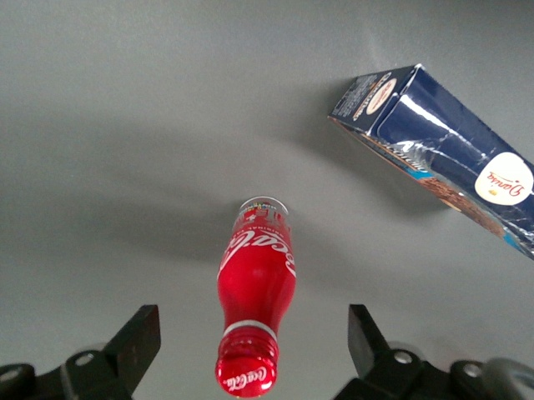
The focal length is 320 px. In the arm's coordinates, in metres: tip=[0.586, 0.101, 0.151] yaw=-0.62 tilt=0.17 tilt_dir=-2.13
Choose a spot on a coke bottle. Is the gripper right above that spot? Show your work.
Coke bottle: at (256, 270)
Spot straight below the gripper: (253, 275)
Offset right in the image: about 0.001 m
Offset up in the image: about 0.000 m
Image right, in the arm's axes = (cos(yaw), sin(yaw)) = (cos(-0.62), sin(-0.62)) = (0.814, -0.581)
Image up, in the arm's axes = (-sin(yaw), cos(yaw)) = (0.581, 0.814)
Move = offset right * image right + offset up * image up = 0.001 * (0.814, -0.581) + 0.000 * (0.581, 0.814) = (0.001, -0.001) m
Target = tip + move = (0.586, 0.101) + (0.001, -0.001) = (0.587, 0.100) m
Length of the move = sqrt(0.001^2 + (-0.001)^2) = 0.001 m
Lined up (within 0.02 m)? 0.001 < 0.02, so yes
